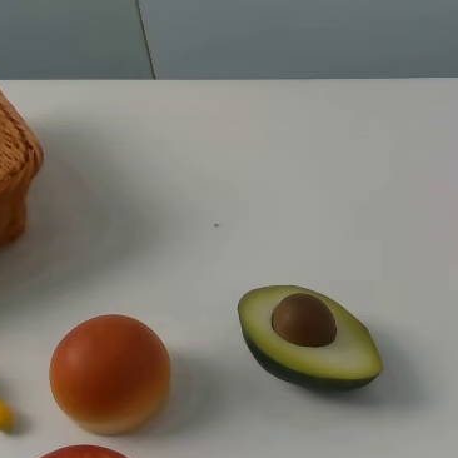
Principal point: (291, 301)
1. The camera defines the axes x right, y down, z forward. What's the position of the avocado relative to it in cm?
[0.9, 1.9, 42.4]
